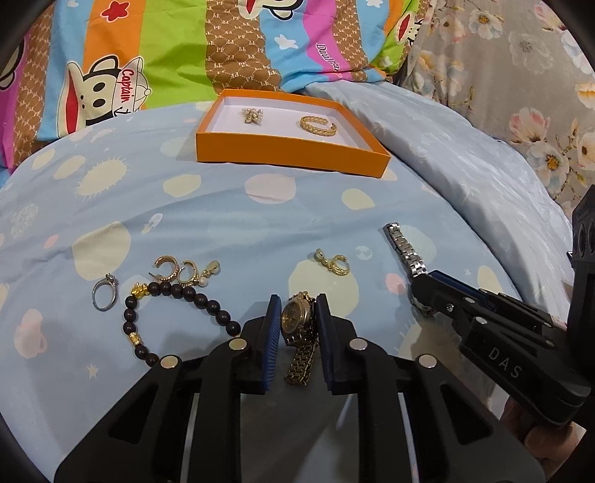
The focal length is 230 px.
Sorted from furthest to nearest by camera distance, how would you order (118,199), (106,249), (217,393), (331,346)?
(118,199) → (106,249) → (331,346) → (217,393)

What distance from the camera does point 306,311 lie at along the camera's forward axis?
113 mm

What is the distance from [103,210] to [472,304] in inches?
10.82

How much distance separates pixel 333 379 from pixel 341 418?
0.059 metres

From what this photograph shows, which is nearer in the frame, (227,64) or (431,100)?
(227,64)

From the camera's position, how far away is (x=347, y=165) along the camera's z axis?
23.4 cm

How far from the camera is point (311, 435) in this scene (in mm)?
85

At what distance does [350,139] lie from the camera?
314mm

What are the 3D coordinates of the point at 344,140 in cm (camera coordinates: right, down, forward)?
(6.9, -14.7, 30.7)

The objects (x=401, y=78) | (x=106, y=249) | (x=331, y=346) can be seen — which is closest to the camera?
(x=331, y=346)

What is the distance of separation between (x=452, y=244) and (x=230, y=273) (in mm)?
223

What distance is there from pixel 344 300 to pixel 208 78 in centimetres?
48.3

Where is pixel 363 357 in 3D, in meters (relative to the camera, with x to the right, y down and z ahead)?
(0.023, 0.039, 0.068)

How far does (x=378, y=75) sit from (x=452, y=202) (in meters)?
0.689

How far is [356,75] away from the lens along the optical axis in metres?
0.539

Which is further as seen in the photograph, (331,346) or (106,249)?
(106,249)

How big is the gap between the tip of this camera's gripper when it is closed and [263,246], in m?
0.046

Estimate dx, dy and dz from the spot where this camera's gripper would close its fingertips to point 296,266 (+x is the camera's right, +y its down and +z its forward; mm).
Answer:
(0, -19, 20)

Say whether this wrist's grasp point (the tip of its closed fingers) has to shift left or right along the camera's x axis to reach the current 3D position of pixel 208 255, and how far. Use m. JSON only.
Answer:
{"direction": "left", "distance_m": 0.057}

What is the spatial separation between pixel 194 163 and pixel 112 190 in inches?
3.44

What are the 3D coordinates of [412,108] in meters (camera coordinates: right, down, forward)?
(0.324, -0.376, 0.508)

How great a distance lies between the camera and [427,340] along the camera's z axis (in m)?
0.132

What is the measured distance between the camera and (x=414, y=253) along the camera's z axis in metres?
0.172

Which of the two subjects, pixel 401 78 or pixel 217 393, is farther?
pixel 401 78

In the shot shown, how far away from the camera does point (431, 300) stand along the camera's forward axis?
0.430ft

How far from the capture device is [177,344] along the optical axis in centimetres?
10.2

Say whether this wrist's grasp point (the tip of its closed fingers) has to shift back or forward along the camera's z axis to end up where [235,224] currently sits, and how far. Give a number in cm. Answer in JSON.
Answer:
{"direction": "forward", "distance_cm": 3.1}
